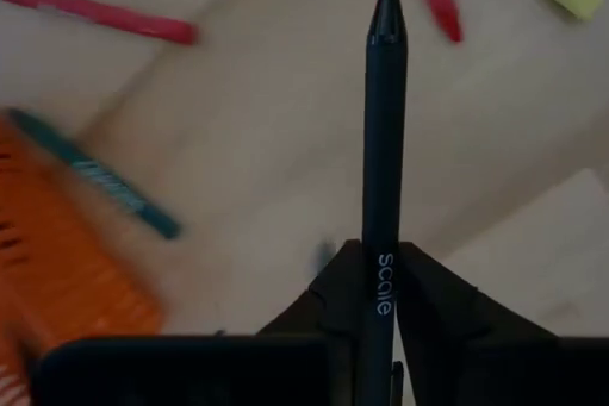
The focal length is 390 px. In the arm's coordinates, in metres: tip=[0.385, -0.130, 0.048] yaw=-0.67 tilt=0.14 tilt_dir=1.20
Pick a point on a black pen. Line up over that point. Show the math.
Black pen: at (383, 132)
Going straight down, the gripper lands at: (377, 212)
Offset right in the image ≈ -0.001 m
Offset up in the image ≈ 0.037 m
Image right, in the arm's axes = (cos(yaw), sin(yaw)) = (cos(-0.67), sin(-0.67)) = (0.784, -0.621)
Image up, in the arm's axes = (-sin(yaw), cos(yaw)) = (0.621, 0.784)
Move = offset right × image right + offset up × image up = -0.001 × (0.784, -0.621) + 0.037 × (0.621, 0.784) = (0.022, 0.030) m
Target = tip + move = (0.385, -0.130) + (0.022, 0.030) = (0.407, -0.100) m
Distance to move = √(0.022² + 0.030²) = 0.037 m
Already lined up (within 0.02 m)? 0.037 ≥ 0.02, so no
